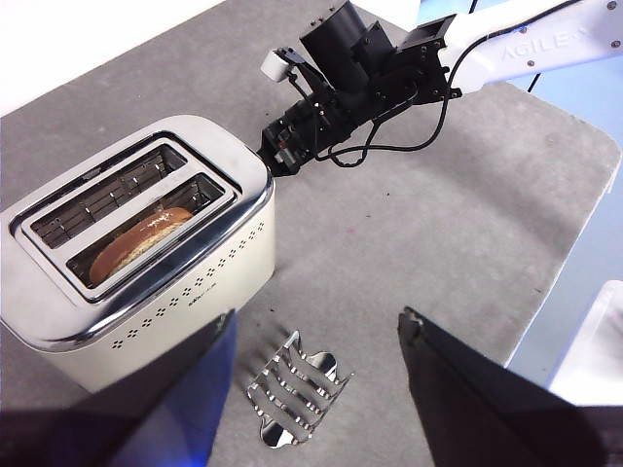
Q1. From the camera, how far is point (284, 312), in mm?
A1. The estimated depth of point (284, 312) from the camera is 542 millimeters.

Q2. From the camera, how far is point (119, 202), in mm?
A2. The estimated depth of point (119, 202) from the camera is 437 millimeters.

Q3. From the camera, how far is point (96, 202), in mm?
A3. The estimated depth of point (96, 202) from the camera is 419 millimeters.

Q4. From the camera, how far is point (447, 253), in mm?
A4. The estimated depth of point (447, 253) from the camera is 607 millimeters.

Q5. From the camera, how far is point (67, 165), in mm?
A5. The estimated depth of point (67, 165) from the camera is 637 millimeters.

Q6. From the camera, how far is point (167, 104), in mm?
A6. The estimated depth of point (167, 104) from the camera is 730 millimeters.

